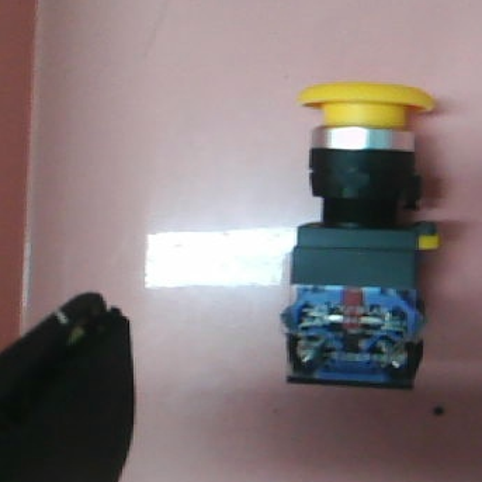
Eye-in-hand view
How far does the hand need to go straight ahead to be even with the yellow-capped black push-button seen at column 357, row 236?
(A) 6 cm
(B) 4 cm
(A)
